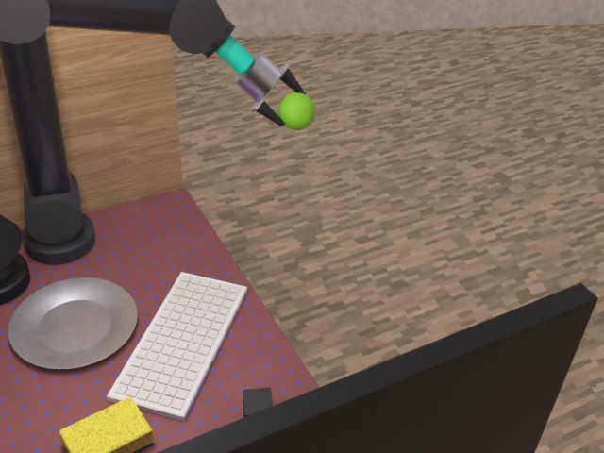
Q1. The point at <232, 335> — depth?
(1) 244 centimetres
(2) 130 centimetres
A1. (2) 130 centimetres

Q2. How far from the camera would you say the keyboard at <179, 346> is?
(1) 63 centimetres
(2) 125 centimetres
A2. (2) 125 centimetres

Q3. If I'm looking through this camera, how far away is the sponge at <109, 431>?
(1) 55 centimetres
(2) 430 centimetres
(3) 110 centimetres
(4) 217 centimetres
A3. (3) 110 centimetres

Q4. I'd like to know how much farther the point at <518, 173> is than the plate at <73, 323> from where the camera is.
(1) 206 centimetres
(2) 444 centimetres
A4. (1) 206 centimetres

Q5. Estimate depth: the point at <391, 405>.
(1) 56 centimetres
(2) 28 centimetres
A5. (1) 56 centimetres

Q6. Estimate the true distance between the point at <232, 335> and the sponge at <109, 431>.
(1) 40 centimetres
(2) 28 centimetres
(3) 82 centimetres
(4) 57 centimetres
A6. (2) 28 centimetres

